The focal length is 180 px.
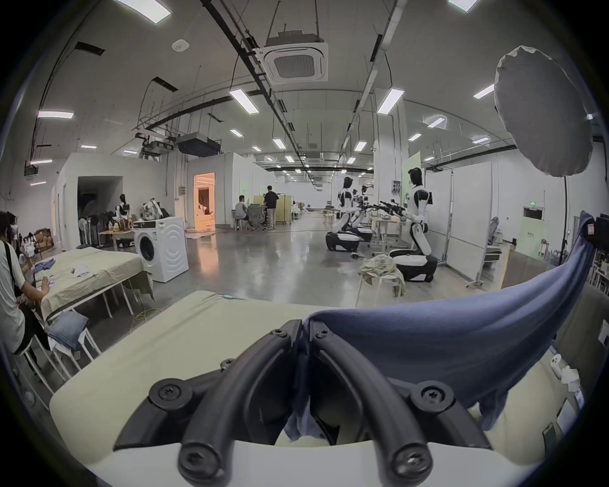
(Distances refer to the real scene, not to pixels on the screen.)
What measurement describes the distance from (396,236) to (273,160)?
6517 mm

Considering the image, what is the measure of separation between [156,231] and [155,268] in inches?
20.58

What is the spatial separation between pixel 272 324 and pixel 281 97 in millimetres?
7588

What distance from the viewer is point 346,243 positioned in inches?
144.61

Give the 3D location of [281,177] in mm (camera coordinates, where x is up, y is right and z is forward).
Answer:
(3090, -1056, 7932)

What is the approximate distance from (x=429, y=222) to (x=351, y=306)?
2.976m

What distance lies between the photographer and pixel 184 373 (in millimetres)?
393

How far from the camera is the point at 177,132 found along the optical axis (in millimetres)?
4957

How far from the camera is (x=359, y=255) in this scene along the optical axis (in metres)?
3.453

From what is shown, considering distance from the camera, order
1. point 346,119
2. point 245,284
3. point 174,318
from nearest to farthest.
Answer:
point 174,318, point 245,284, point 346,119

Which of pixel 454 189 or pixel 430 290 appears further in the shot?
pixel 454 189

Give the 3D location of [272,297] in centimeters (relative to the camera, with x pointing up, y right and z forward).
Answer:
(-59.1, -36.0, 193.1)

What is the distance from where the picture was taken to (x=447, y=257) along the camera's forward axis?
2.701 meters

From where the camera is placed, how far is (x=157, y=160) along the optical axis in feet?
16.815

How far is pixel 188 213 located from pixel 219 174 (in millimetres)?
2235

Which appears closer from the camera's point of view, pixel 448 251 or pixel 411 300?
pixel 411 300

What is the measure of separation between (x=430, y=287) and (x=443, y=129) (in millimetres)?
7899

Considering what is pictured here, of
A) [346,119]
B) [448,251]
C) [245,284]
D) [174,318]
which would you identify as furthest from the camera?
[346,119]

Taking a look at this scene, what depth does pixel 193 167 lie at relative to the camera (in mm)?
6378

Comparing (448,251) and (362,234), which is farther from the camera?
(362,234)

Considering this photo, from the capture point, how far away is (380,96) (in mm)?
4589

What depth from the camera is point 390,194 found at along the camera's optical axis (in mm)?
5342

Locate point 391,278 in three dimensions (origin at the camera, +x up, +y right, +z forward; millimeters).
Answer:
(-264, 682, 1291)
